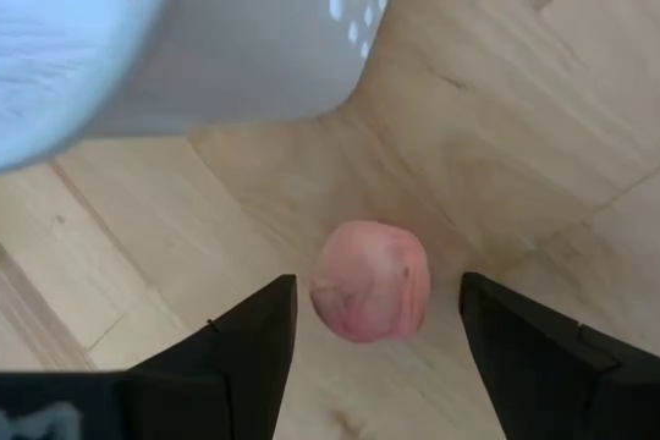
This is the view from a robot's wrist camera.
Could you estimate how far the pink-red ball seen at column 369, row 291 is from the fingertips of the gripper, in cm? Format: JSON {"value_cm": 1.1}
